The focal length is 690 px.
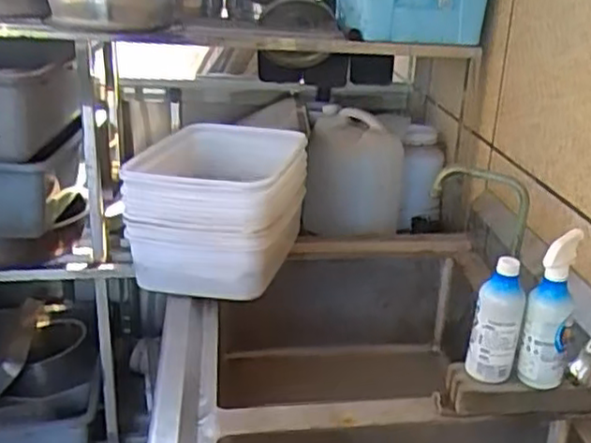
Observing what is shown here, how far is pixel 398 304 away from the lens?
1.475 m

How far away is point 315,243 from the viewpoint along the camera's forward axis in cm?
143.8

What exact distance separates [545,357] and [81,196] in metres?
1.102

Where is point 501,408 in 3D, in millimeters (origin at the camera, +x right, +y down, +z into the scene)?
(293, 268, 951)

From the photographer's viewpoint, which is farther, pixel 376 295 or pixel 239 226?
pixel 376 295

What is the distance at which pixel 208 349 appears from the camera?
3.690ft

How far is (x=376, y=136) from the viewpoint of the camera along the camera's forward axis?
5.343ft

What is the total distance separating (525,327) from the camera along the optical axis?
0.923 metres

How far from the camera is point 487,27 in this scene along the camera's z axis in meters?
1.457

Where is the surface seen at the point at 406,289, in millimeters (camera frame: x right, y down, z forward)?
(243, 149, 1474)

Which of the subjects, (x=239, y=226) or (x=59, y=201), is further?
(x=59, y=201)

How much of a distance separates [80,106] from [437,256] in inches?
31.82

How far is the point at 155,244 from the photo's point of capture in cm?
119.7

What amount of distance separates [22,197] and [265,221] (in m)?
0.475

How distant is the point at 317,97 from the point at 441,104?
1.191ft

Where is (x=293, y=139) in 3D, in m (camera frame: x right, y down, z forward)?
(-0.002, -0.175, 1.468)

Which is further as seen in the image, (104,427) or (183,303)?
(104,427)

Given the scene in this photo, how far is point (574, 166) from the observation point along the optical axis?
1152 millimetres

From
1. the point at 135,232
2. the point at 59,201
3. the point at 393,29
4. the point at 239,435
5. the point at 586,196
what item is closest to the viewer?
the point at 239,435

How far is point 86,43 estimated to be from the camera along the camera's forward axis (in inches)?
54.97

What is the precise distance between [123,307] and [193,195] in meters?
1.033

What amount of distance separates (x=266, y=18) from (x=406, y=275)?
685mm

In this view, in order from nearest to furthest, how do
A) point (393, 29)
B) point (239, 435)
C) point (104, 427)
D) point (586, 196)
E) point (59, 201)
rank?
point (239, 435), point (586, 196), point (393, 29), point (59, 201), point (104, 427)
